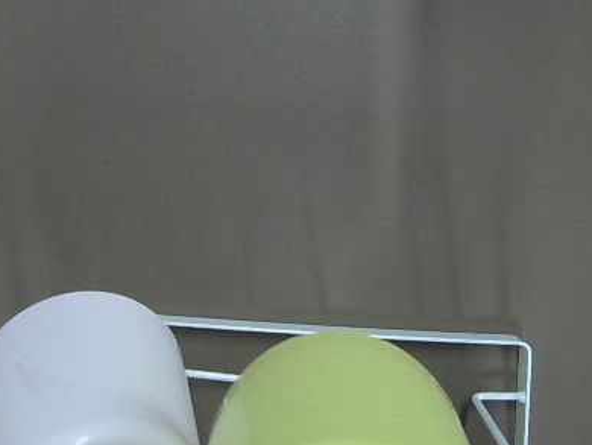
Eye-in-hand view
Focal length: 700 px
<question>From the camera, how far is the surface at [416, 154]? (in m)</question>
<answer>0.338 m</answer>
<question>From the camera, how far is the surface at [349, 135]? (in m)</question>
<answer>0.337 m</answer>
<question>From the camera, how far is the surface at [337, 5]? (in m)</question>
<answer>0.333 m</answer>
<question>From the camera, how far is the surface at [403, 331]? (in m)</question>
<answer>0.343 m</answer>
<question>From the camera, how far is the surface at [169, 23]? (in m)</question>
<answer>0.334 m</answer>
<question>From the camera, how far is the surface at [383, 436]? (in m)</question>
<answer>0.137 m</answer>
